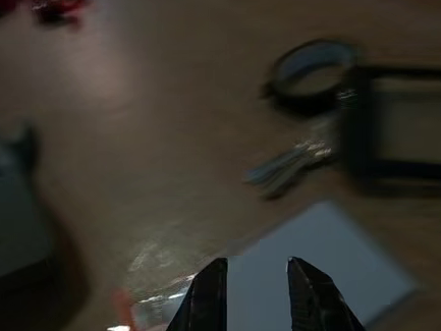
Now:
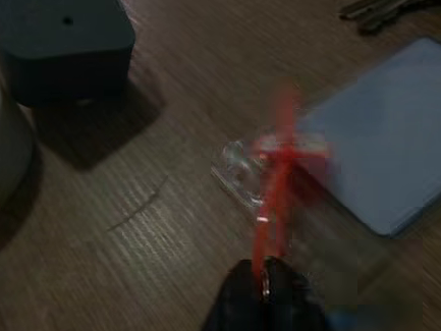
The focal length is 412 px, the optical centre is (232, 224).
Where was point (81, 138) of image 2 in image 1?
out of view
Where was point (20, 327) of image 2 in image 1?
out of view
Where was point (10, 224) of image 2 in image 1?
out of view
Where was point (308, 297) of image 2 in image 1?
on the gripper
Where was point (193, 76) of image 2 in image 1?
[114, 258]
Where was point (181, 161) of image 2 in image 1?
out of view
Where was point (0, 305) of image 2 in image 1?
out of view
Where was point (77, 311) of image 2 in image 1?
out of view
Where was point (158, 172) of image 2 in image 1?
out of view
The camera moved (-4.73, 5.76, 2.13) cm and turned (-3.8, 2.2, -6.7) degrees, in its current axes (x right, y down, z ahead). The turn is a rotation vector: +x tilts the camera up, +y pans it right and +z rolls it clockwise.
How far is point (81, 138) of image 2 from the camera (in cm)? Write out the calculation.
Same point in image 1: out of view, so can't triangulate
Depth by eye ≈ 15.7 cm
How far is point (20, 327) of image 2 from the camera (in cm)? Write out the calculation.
Same point in image 1: out of view, so can't triangulate
Depth by eye ≈ 12.2 cm
